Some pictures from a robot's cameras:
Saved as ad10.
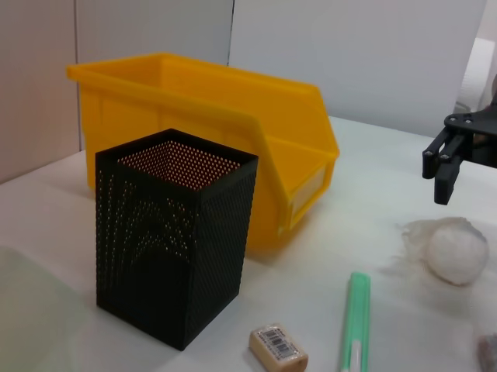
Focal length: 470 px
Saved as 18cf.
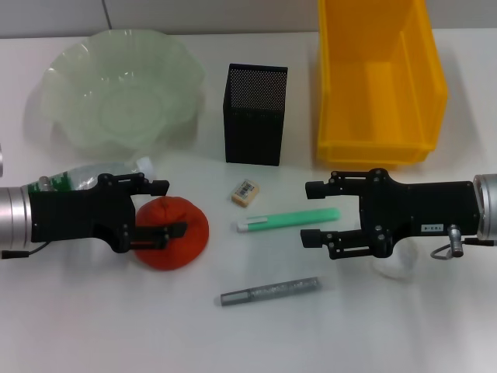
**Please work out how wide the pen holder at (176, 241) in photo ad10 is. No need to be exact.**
10 centimeters.

